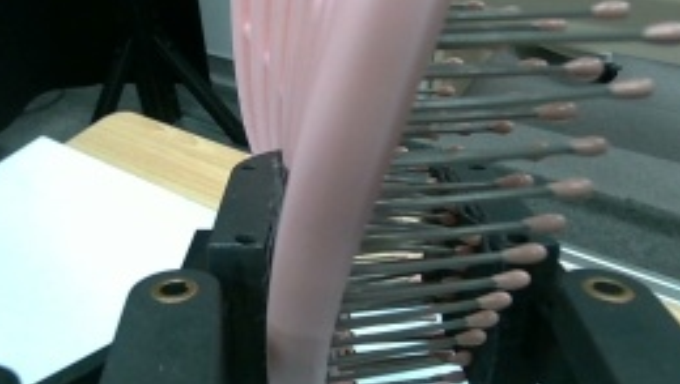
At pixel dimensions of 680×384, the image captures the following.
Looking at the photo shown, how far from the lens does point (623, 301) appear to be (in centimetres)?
7.3

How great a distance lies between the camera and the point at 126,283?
41.6 cm

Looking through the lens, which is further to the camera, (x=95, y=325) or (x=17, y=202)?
(x=17, y=202)

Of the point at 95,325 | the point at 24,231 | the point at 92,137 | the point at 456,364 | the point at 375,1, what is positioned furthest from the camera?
the point at 92,137

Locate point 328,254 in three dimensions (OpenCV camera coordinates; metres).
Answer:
(-0.001, 0.006, 0.060)

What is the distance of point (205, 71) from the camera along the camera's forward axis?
1.54 metres

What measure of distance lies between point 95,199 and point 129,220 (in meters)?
0.05

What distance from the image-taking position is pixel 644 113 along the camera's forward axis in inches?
66.02

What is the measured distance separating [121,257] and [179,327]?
402mm

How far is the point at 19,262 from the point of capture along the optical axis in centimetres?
43.2

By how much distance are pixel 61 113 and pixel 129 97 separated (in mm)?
225

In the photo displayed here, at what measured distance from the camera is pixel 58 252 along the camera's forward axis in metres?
0.44

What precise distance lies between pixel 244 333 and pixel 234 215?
0.69 inches

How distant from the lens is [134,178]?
19.99 inches

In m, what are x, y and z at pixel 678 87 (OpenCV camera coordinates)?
(1.033, -0.323, 1.774)

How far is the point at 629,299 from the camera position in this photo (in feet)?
0.24

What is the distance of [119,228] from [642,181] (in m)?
1.37

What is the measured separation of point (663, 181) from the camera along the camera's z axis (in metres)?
1.46

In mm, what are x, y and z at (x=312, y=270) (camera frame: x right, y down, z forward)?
(-3, 8, 61)

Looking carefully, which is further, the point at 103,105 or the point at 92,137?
the point at 103,105

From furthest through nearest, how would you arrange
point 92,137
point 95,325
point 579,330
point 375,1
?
1. point 92,137
2. point 95,325
3. point 579,330
4. point 375,1

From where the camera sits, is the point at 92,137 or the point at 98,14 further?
the point at 98,14

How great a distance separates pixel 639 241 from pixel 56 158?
1226 mm
